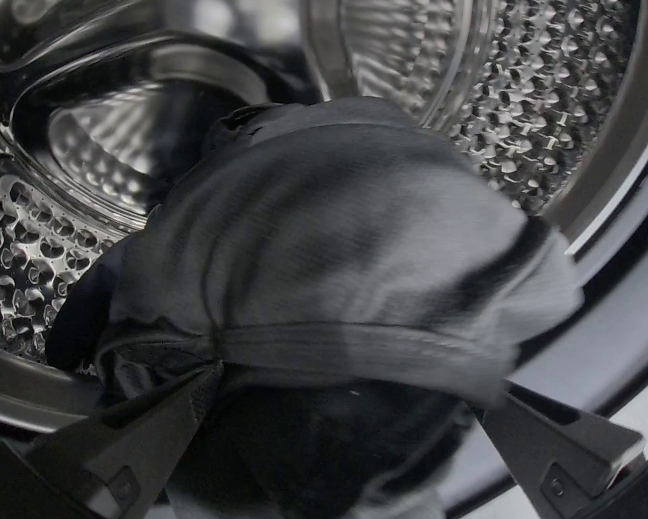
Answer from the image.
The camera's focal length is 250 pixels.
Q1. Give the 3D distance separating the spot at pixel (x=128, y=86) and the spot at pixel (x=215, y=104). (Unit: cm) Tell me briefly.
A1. Estimated: 7.6 centimetres.

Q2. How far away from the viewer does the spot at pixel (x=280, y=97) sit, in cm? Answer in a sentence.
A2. The spot at pixel (x=280, y=97) sits about 17.4 centimetres away.

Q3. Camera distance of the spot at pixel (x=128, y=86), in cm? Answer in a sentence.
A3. Its depth is about 13.8 centimetres.

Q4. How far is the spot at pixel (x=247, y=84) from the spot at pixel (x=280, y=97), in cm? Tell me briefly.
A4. 2.8 centimetres or so.

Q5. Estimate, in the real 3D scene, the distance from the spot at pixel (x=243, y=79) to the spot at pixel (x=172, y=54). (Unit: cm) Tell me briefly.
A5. Roughly 5.8 centimetres.

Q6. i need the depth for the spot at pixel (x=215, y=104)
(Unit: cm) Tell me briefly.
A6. About 16.9 centimetres.

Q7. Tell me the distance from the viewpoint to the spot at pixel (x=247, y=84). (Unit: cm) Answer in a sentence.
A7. The depth is 16.0 centimetres.

